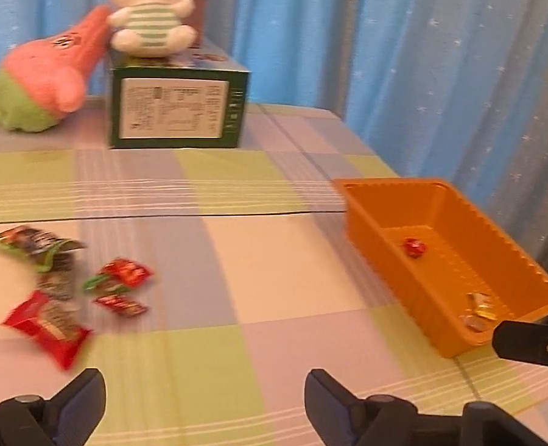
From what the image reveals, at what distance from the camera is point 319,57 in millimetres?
961

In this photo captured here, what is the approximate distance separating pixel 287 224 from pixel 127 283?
23.2cm

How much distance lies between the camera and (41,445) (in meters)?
0.068

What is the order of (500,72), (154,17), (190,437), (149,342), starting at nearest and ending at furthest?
(190,437)
(149,342)
(154,17)
(500,72)

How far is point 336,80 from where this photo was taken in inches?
37.50

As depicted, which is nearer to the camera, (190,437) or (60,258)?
(190,437)

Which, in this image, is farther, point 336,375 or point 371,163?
point 371,163

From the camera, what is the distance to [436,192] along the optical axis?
0.640 m

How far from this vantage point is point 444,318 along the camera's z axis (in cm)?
40.1

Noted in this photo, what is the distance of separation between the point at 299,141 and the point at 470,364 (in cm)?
49.1

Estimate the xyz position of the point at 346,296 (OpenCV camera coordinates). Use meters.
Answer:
(0.080, 0.078, 0.486)

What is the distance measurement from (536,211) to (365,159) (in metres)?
0.703

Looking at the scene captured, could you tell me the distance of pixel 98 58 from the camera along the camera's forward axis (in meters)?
0.676

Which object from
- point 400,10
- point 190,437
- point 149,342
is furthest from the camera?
point 400,10

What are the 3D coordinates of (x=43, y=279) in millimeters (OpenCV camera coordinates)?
(-208, 49, 373)

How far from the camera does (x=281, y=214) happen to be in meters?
0.588

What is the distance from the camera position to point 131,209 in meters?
0.526

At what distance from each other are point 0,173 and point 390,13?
84.7cm

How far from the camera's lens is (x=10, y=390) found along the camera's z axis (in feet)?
0.966

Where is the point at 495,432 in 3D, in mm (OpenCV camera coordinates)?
(49, 42, 81)

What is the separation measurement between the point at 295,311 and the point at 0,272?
0.301m

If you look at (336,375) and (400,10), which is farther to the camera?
(400,10)

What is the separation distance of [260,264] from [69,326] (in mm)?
223
